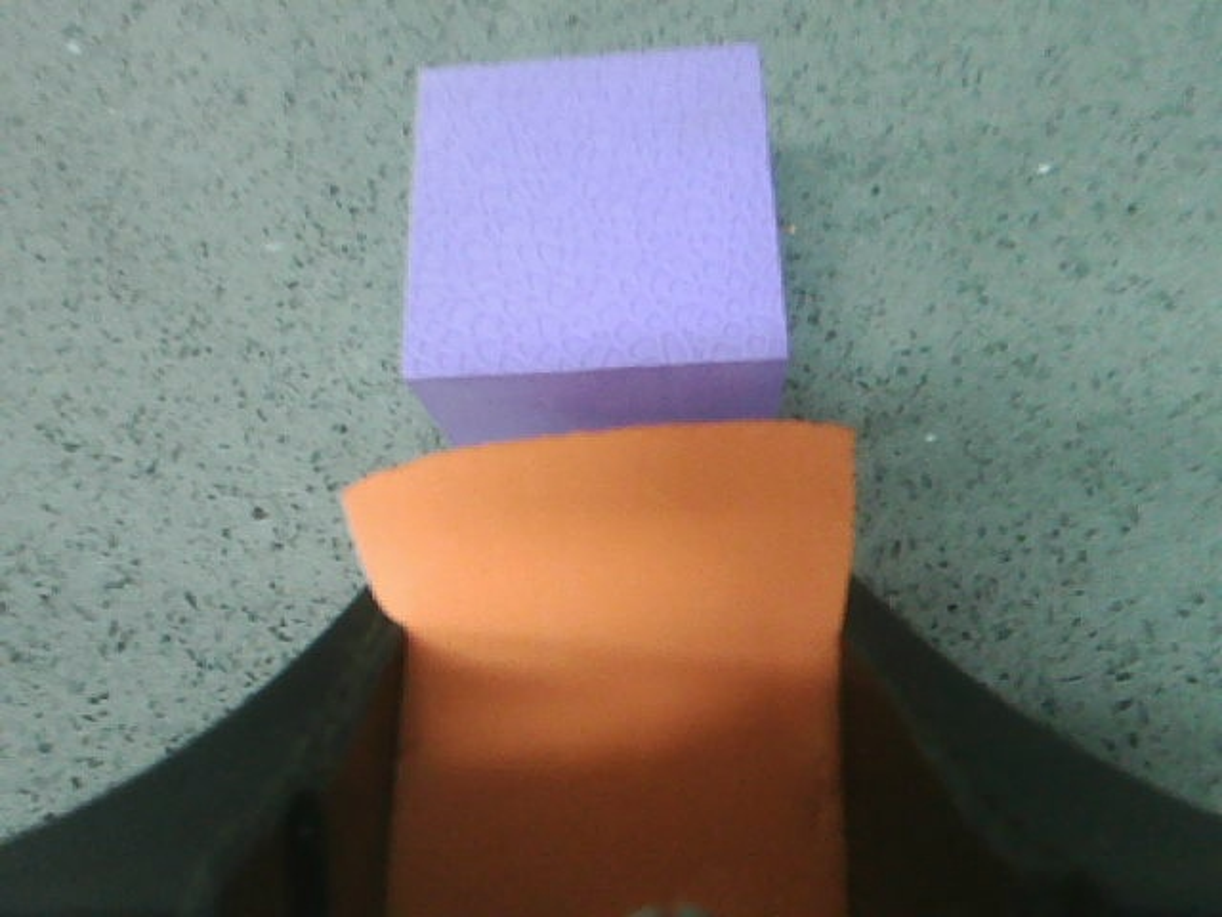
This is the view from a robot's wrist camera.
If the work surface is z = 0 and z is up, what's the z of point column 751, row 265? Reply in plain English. It's 60 millimeters up.
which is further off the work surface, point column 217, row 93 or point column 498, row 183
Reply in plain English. Point column 498, row 183 is higher.
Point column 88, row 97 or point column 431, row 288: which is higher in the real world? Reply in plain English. It's point column 431, row 288.
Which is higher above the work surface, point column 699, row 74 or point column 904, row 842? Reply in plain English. It's point column 904, row 842.
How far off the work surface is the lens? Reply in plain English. The camera is at 188 millimeters.
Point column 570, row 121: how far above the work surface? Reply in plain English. It's 59 millimeters up.
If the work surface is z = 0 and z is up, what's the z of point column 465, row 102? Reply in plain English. It's 58 millimeters up.
